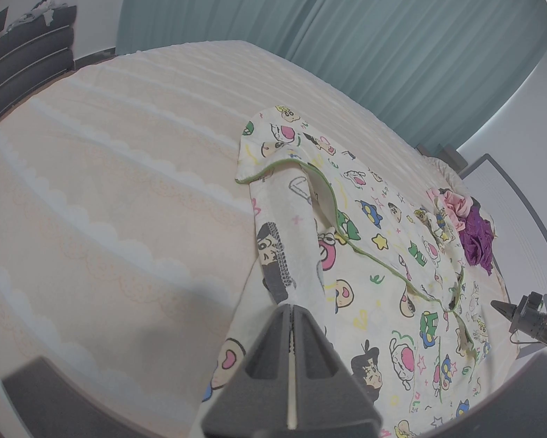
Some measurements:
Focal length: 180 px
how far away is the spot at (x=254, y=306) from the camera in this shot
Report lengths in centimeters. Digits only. 10.6
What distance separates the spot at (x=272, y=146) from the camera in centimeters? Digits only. 20.0
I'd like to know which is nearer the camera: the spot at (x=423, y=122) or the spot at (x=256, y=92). spot at (x=256, y=92)
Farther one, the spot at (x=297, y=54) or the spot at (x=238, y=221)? spot at (x=297, y=54)
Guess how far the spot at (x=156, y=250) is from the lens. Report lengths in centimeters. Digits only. 11.2
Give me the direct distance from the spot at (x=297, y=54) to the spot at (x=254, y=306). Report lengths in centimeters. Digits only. 150.5
